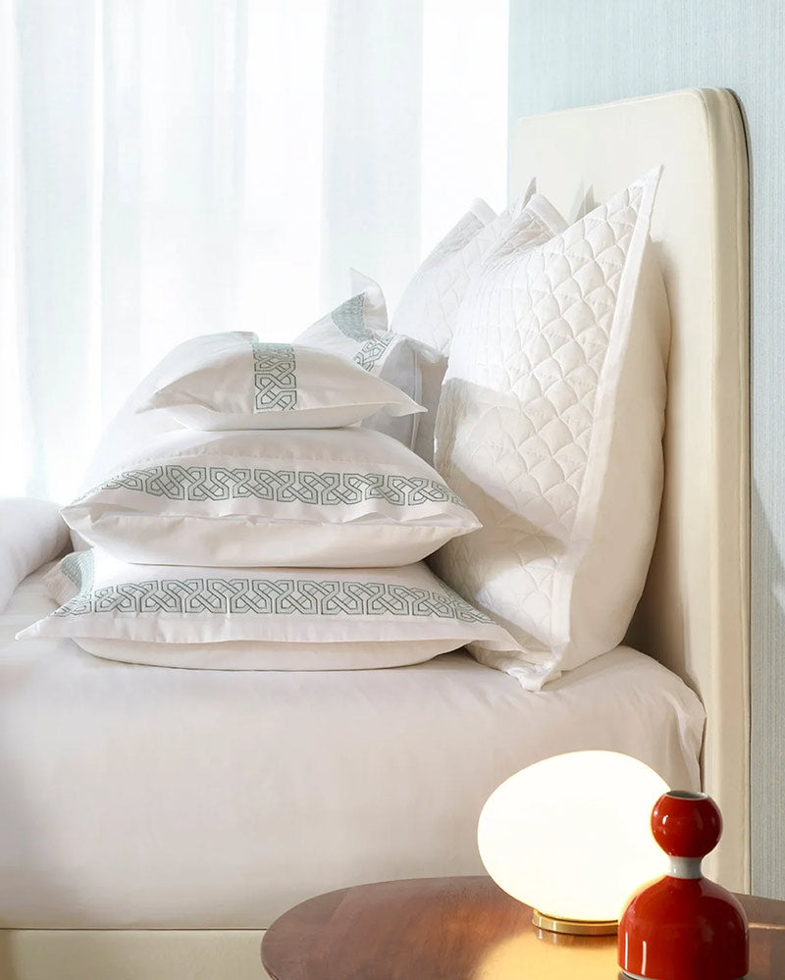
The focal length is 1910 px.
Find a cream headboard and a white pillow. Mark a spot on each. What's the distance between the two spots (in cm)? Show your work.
Cream headboard: pixel (699, 395), depth: about 247.0 cm
White pillow: pixel (559, 435), depth: about 251.3 cm
Difference in the image plane: about 18.3 cm
Depth difference = 251.3 - 247.0 = 4.3 cm
Straight-line distance = sqrt(difference in the image plane^2 + depth difference^2) = sqrt(18.3^2 + 4.3^2) = 18.8 cm
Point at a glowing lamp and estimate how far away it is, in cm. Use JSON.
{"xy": [573, 838], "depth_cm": 197.0}
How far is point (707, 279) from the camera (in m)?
2.442
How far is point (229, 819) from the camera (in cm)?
232.4
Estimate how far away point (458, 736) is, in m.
2.361
